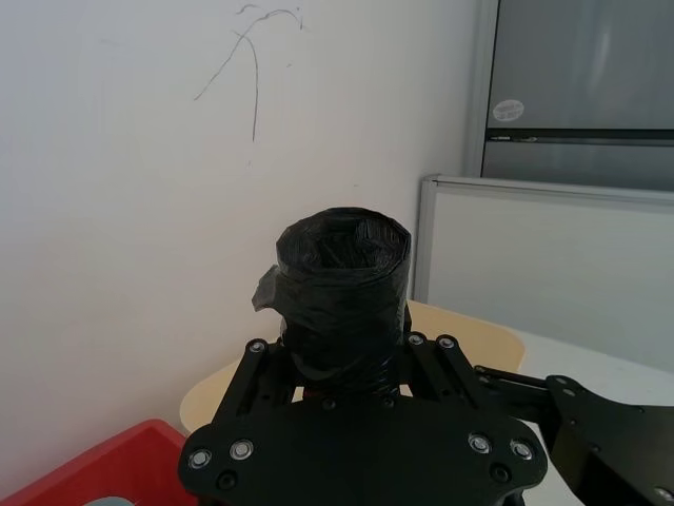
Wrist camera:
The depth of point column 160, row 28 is 33.6 cm.
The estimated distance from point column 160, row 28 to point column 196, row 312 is 26.9 cm.
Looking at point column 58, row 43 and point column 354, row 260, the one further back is point column 58, row 43.
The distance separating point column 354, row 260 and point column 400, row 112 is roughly 55.3 cm.
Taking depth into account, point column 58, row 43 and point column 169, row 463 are 34.5 cm apart.
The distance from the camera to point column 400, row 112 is 64.3 cm.
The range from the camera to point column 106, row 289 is 35.7 cm.
